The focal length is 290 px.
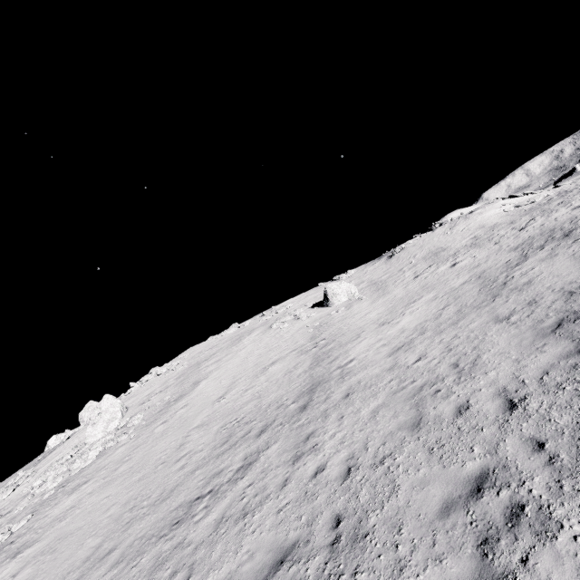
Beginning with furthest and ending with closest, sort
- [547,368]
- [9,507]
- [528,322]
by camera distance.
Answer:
[9,507], [528,322], [547,368]

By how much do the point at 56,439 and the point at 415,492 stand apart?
59.0 m

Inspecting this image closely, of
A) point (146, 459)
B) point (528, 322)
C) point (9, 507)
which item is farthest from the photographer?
point (9, 507)

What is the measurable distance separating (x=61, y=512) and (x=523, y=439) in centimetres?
2122

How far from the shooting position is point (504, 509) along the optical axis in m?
4.47

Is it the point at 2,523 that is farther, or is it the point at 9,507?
the point at 9,507

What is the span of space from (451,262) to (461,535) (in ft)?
72.2

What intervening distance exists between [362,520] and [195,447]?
36.8 feet

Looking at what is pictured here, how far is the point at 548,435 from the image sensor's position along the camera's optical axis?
17.1 feet

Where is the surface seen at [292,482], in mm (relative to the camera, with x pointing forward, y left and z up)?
(8211, -64, -5453)

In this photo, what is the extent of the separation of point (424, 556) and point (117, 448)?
2209 cm

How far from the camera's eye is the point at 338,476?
7410 mm

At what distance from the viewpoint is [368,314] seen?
69.3ft

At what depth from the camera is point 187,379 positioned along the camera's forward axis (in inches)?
1080

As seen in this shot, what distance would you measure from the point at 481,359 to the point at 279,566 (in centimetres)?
748

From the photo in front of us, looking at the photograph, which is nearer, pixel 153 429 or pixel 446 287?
pixel 446 287

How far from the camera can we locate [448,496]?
205 inches

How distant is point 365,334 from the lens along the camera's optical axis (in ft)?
56.8

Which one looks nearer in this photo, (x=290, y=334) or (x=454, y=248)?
(x=290, y=334)

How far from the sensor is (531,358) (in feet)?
24.5

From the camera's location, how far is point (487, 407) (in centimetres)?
672

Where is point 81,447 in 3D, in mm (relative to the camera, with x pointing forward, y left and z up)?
(24125, 17378, -13080)

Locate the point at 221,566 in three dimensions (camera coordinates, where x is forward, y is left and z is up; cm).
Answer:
(673, 159, -642)
